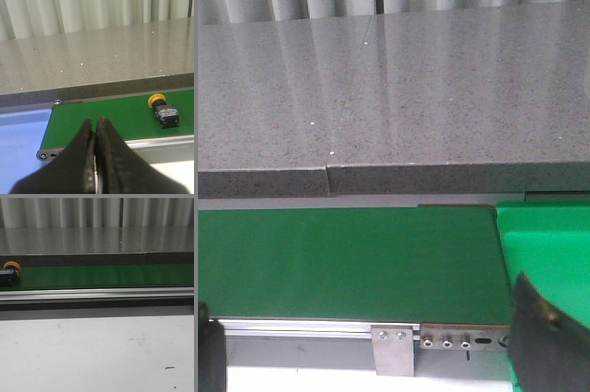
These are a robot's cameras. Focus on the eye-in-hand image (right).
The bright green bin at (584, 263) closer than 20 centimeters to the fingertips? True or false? False.
